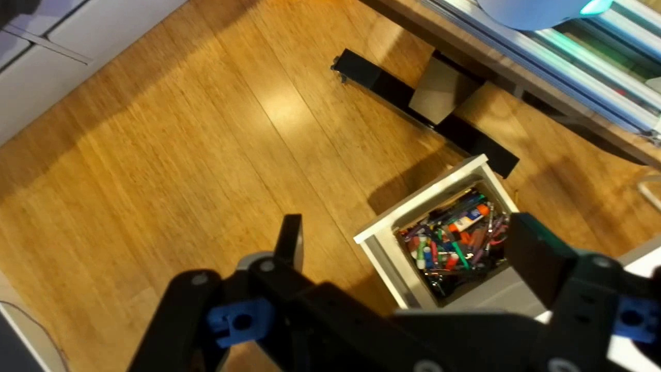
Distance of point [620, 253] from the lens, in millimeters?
1226
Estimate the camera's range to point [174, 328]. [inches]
3.5
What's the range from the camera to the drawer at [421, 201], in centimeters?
84.5
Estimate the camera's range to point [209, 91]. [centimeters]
141.4
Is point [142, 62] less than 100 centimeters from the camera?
No.
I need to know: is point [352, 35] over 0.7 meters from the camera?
Yes.
